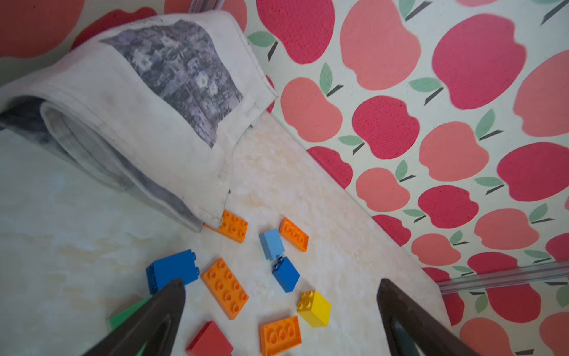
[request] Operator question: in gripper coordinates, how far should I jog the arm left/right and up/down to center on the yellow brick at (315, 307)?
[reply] 5.3 cm right, 22.1 cm down.
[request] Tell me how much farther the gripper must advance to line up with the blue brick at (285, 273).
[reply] 15.4 cm.
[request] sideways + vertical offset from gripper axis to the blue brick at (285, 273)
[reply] 0.8 cm right, 18.8 cm down.
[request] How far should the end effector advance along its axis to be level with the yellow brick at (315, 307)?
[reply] 12.4 cm.
